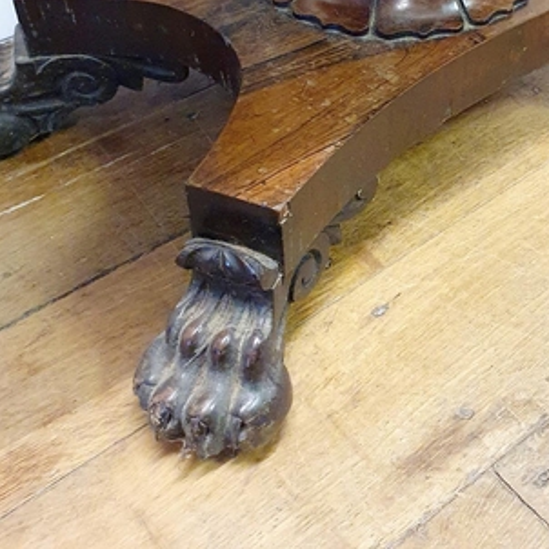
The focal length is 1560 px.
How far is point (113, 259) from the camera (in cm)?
94.1
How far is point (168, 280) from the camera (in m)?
0.927
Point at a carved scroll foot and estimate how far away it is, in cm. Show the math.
Pixel: (229, 346)
Edges: (182, 448), (371, 186)
Span in the image = sqrt((371 - 182)^2 + (448 - 186)^2) = 323 px
Actual span ≈ 17.0 cm
Depth = focal length * actual span / span in the image = 1560 * 17.0 / 323 = 82.1 cm
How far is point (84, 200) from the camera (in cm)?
98.3
